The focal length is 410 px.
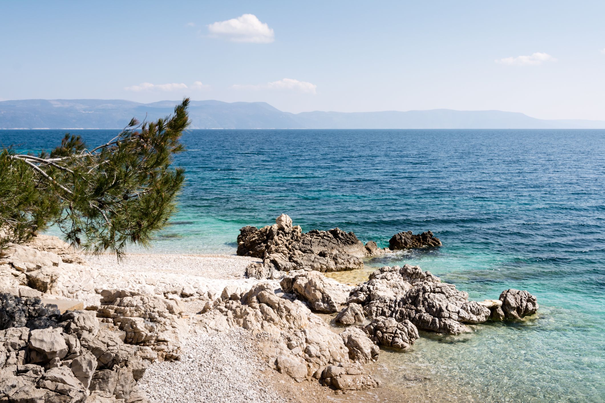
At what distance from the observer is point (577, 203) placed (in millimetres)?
34781

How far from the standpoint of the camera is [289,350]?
10.1 metres

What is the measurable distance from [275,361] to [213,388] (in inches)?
69.2

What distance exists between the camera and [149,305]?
10.3 metres

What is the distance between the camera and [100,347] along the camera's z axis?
7633 millimetres

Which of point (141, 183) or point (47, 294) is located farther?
point (47, 294)

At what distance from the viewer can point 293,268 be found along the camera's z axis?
19078 mm

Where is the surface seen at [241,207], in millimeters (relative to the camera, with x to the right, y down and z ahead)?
(-4971, 453, 33281)

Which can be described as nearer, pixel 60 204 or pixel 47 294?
pixel 60 204

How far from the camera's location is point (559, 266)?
20031 mm

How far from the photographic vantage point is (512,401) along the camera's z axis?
948 cm

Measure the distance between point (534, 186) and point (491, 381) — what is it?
39133mm

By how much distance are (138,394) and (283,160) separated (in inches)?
2536

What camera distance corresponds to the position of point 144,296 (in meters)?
10.6

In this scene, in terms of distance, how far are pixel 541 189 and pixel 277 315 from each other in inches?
1559

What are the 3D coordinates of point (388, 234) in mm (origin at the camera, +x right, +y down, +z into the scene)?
(5527, 2121, 26312)

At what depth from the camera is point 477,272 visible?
19375 mm

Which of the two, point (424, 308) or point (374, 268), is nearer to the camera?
point (424, 308)

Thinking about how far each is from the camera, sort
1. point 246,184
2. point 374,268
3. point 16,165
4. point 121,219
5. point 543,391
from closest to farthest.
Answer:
point 16,165 → point 121,219 → point 543,391 → point 374,268 → point 246,184

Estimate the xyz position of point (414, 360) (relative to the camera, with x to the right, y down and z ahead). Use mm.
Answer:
(3023, 4285, 10992)

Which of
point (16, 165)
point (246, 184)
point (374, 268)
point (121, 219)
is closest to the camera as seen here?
point (16, 165)

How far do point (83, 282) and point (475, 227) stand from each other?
23497 mm

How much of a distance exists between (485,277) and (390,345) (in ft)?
29.9
